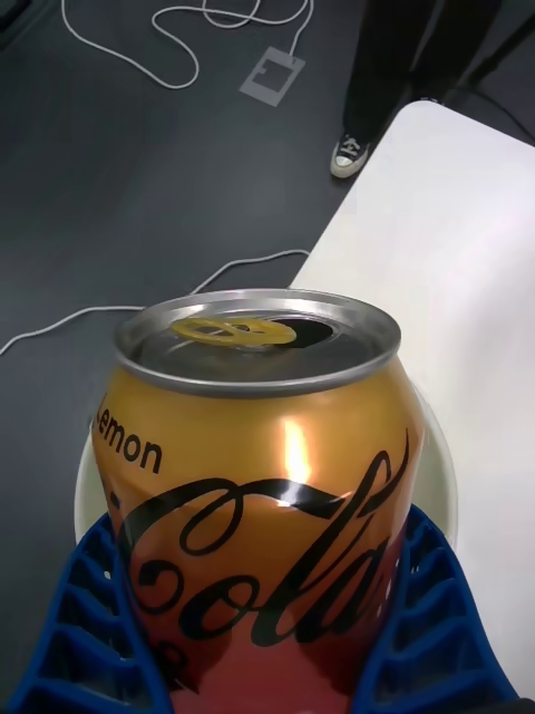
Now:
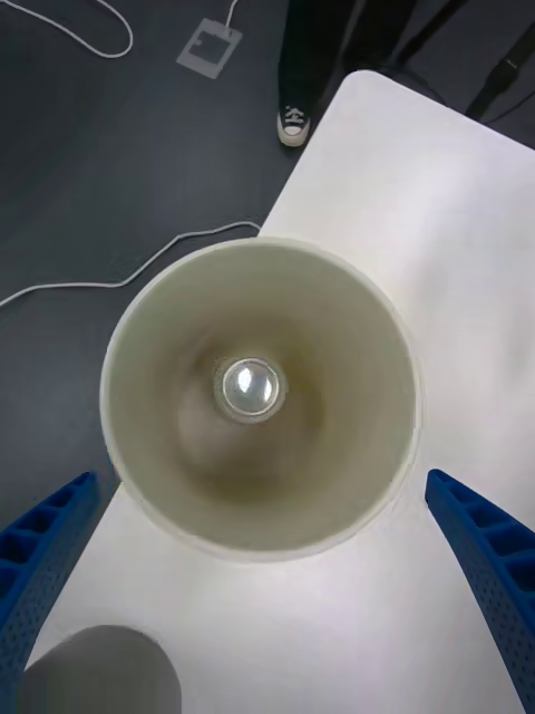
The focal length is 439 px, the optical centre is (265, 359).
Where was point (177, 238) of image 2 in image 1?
[228, 264]
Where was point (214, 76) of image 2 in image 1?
[275, 104]
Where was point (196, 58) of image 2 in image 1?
[259, 86]
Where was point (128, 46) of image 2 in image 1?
[194, 76]
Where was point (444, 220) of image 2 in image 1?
[509, 266]
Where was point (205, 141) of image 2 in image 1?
[263, 167]
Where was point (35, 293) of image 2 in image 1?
[90, 315]
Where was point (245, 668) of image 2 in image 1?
out of view
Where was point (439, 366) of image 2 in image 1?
[496, 436]
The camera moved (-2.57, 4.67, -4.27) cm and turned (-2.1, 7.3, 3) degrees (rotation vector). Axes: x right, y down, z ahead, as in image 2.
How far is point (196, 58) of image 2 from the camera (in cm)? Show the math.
Same point in image 1: (259, 86)
Lens distortion: small
Corrected for the turn = (259, 86) rotated by (2.1, -7.3, -3) degrees = (187, 62)
Disparity in x = 187 − 196 = -9 px, too small to triangulate
Depth by eye ≈ 156.4 cm
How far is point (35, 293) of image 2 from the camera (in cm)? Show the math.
Same point in image 1: (90, 315)
Lens distortion: small
Corrected for the turn = (90, 315) rotated by (2.1, -7.3, -3) degrees = (18, 307)
Disparity in x = 18 − 35 = -17 px
Pixels from centre = 18 − 265 = -247 px
Depth = (focal length × move right − pixels from centre × move ahead) ÷ disparity = (439 × (-2.57) − (-247) × (-4.27)) ÷ (-17) = (-1128.23 − 1054.69) ÷ (-17) = -2182.92 ÷ (-17) = 128.4 cm
